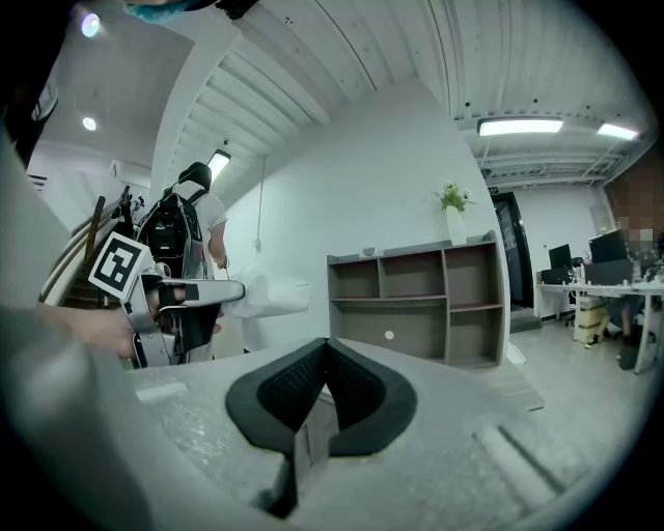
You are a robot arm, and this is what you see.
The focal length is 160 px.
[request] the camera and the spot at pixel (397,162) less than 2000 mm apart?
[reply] Yes
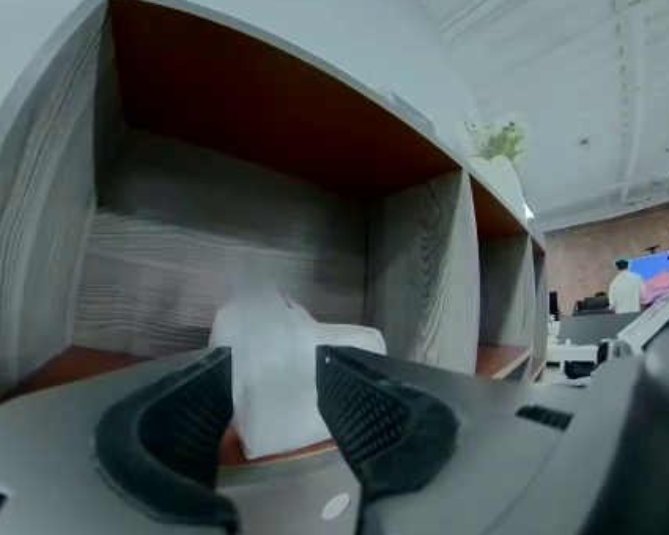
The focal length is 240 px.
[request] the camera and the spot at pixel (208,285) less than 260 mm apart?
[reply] Yes
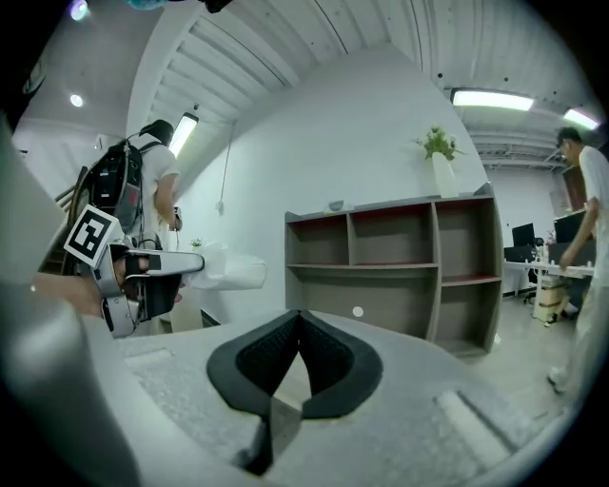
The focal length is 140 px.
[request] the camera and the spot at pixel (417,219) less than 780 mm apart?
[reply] Yes
